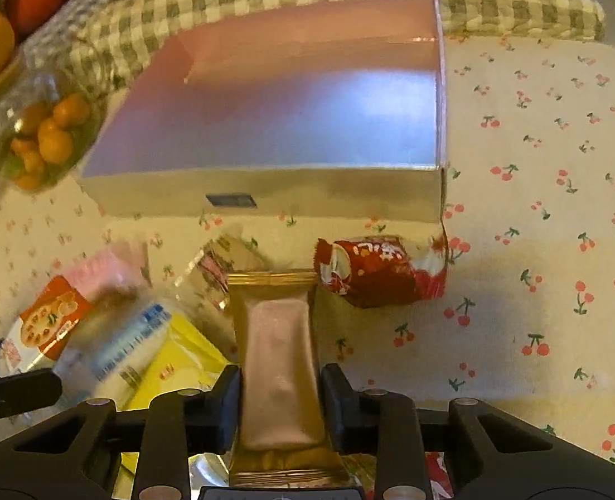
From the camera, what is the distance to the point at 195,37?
36.4 centimetres

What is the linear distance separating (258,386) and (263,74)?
306mm

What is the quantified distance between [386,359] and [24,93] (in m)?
0.402

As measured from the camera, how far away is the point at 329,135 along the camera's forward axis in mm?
286

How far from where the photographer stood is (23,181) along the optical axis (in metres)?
0.355

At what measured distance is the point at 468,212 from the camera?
0.227 meters

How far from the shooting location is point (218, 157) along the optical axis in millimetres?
304

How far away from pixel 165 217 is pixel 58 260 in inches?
4.39

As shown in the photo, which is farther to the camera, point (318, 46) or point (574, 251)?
point (318, 46)

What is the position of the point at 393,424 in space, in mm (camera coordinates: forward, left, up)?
(79, -18, -36)

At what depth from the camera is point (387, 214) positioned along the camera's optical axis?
0.232 meters

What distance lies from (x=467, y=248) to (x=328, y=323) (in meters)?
0.086

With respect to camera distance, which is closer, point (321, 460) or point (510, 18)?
point (321, 460)

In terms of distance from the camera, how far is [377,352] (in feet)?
0.655

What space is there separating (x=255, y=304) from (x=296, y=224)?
0.123 meters

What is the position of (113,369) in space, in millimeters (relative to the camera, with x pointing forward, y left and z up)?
(199, 104, -63)

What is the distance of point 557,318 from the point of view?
182 mm

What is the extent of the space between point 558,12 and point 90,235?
46.2 centimetres

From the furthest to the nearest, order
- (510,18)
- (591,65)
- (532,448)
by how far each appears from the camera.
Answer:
(510,18), (591,65), (532,448)

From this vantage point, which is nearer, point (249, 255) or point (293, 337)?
point (293, 337)

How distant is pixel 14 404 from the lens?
139mm

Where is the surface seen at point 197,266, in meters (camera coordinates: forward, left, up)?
(0.235, 0.063, -0.009)

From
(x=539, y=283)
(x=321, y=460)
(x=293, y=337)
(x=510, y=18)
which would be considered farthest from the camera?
(x=510, y=18)
